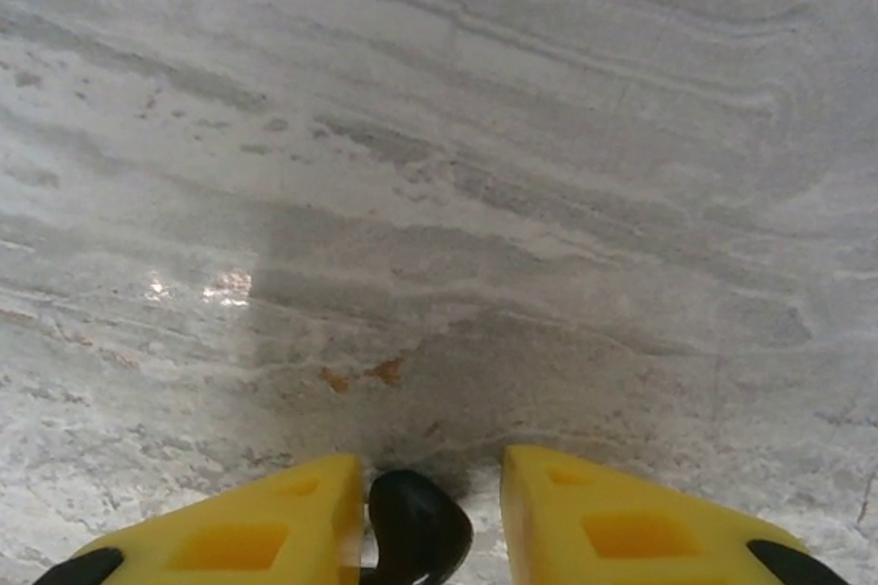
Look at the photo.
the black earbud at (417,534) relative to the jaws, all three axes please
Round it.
Move the gripper 0 centimeters left, 0 centimeters down and 1 centimeter back.
